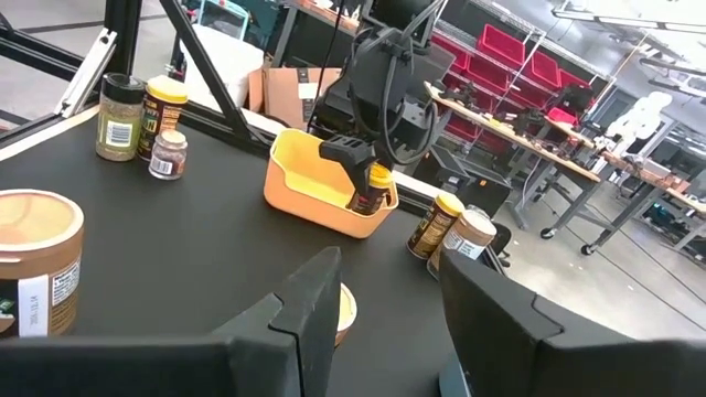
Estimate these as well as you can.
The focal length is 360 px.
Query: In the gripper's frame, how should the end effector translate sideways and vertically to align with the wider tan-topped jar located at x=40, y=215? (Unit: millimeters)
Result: 212 mm left and 33 mm down.
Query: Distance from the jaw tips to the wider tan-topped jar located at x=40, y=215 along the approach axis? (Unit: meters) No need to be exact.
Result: About 0.11 m.
